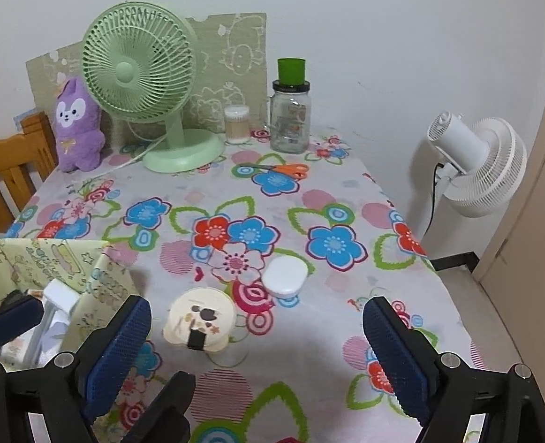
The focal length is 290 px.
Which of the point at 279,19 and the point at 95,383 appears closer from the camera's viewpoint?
the point at 95,383

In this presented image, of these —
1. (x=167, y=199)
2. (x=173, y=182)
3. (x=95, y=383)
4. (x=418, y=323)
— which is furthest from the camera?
(x=173, y=182)

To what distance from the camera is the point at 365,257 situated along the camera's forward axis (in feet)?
1.176

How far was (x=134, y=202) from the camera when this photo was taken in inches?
17.85

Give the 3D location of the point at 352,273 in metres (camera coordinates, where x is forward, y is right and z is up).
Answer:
(0.338, 0.098, -0.063)

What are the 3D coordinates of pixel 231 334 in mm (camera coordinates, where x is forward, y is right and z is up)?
(276, -40, -115)

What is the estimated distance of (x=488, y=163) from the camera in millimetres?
558

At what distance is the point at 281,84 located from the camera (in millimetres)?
497

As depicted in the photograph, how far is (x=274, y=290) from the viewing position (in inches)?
11.92

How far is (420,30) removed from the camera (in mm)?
543

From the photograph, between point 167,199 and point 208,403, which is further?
point 167,199

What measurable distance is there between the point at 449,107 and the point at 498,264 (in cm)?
82.1

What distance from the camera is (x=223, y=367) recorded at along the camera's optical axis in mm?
248

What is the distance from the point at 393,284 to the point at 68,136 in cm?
66.3

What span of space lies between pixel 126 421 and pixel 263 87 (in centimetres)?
65.9

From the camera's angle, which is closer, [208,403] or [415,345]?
[415,345]

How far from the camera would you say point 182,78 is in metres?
0.390

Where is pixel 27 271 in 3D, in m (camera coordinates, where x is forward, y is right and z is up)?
(0.257, -0.301, -0.063)

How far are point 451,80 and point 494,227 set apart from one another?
2.684 feet

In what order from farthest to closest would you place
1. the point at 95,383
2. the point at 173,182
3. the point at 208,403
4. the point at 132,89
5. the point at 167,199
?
the point at 173,182 > the point at 167,199 > the point at 132,89 > the point at 208,403 > the point at 95,383

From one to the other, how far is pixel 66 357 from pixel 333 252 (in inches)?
13.07

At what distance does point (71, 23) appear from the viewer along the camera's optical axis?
0.417m

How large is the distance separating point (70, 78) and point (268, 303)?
0.656m
